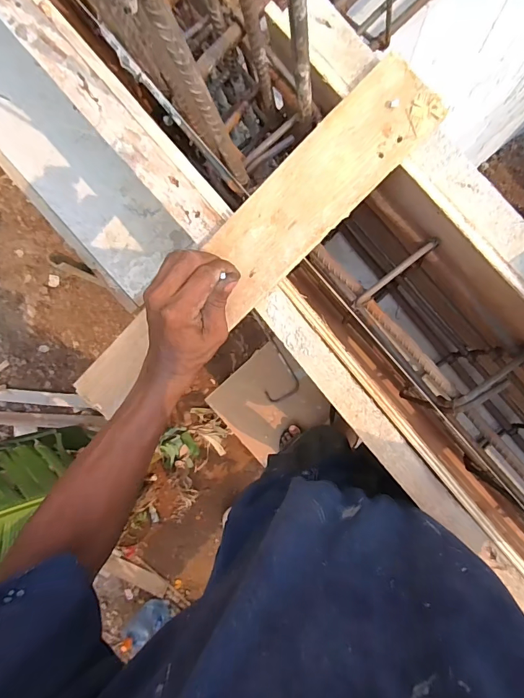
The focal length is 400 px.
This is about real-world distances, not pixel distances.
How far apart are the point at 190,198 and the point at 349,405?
265 millimetres

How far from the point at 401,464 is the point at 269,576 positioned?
196 millimetres

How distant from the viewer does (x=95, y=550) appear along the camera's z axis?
343 millimetres

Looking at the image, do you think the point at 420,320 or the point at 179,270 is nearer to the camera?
the point at 179,270

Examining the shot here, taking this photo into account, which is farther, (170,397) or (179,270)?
(170,397)

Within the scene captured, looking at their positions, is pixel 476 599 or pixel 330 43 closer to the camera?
pixel 476 599

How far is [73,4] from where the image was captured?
1.582ft

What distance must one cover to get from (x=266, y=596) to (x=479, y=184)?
0.386 metres

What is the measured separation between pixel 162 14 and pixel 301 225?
0.639 feet

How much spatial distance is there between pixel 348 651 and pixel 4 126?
172.7 cm

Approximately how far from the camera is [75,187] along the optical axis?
4.564ft

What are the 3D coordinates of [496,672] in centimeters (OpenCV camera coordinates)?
(12.8, 17.6, 20.0)

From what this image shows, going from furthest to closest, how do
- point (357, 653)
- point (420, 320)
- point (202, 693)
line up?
1. point (420, 320)
2. point (357, 653)
3. point (202, 693)

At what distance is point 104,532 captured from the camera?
1.148 ft

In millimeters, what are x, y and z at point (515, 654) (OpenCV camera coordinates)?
(145, 175, 210)

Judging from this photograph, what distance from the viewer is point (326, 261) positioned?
0.445 meters

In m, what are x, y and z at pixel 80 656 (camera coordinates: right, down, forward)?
(-0.106, 0.181, 0.235)

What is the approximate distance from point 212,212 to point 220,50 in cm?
16.6

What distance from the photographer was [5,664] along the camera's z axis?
20.9 centimetres

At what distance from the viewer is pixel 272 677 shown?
0.196 m

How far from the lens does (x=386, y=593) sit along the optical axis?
28.4 cm

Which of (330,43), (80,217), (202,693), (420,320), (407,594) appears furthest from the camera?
(80,217)

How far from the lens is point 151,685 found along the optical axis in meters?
0.202
